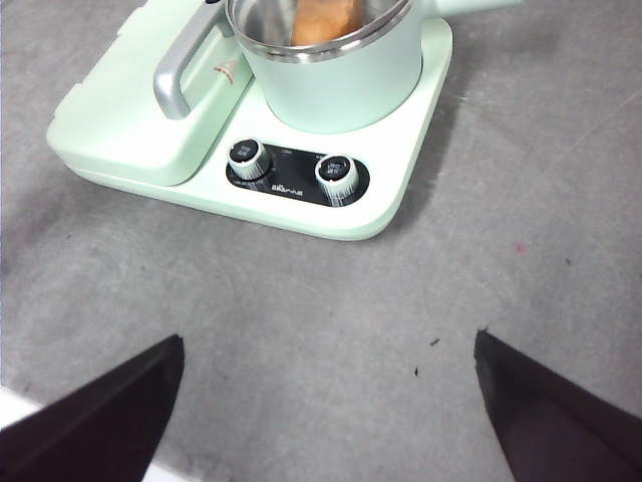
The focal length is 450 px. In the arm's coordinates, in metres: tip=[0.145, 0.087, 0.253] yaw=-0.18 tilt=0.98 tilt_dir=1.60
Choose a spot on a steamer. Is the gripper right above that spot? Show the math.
Steamer: pixel (331, 70)
Where the gripper would land: (423, 464)
Gap right in the picture: about -0.029 m
Gap up in the picture: about 0.256 m
Picture right, in the arm's axes = (cos(yaw), sin(yaw)) = (cos(-0.18), sin(-0.18)) = (0.984, -0.179)
Picture up, in the arm's axes = (-sin(yaw), cos(yaw)) = (0.179, 0.984)
Move = gap right * picture right + gap up * picture up = -0.029 * (0.984, -0.179) + 0.256 * (0.179, 0.984) = (0.017, 0.257) m
New position = tip + move = (0.145, 0.087) + (0.017, 0.257) = (0.162, 0.344) m
Distance to move = sqrt(0.017^2 + 0.257^2) = 0.258 m
Lined up (within 0.02 m)? 0.258 >= 0.02, so no
